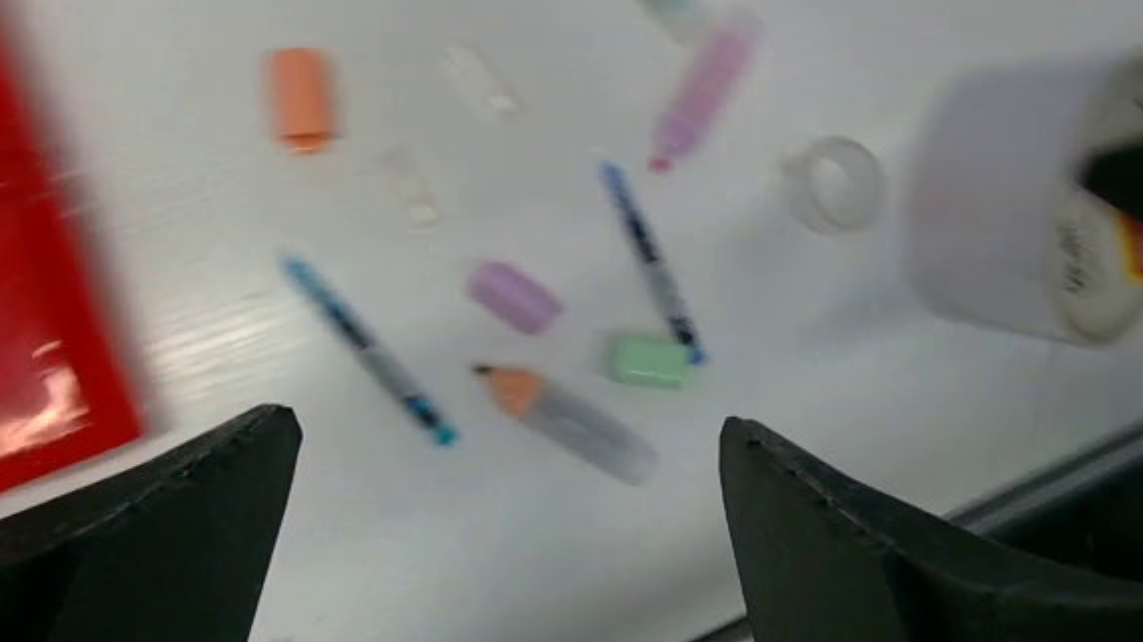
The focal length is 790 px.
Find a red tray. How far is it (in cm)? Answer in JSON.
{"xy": [12, 393], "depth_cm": 33.0}
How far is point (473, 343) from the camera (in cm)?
38.5
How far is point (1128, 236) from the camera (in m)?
0.26
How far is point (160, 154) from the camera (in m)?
0.35
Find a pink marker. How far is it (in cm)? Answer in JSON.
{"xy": [719, 64], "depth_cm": 41.8}
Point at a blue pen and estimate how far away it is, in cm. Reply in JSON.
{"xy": [385, 369], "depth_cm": 37.2}
